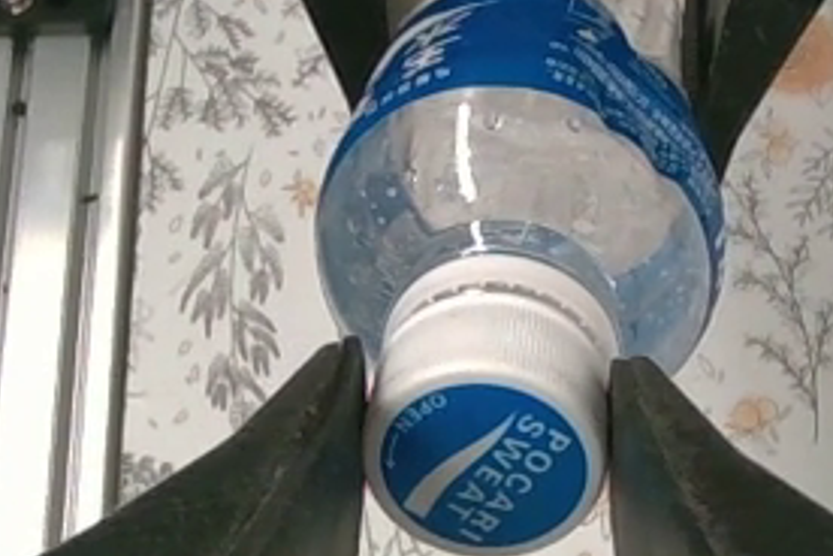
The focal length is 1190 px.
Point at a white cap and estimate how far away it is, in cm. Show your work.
Location: (484, 436)
Endpoints: (474, 551), (504, 256)
Size in pixels = sqrt((504 - 474)^2 + (551 - 256)^2) = 297 px
Physical size ≈ 3.6 cm
Distance from the camera = focal length * physical size / size in pixels = 1190 * 3.6 / 297 = 14.4 cm
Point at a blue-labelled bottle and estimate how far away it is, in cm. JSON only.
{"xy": [517, 231], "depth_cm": 15.8}
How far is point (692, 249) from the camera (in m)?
0.171
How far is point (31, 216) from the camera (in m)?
0.439
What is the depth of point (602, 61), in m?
0.179
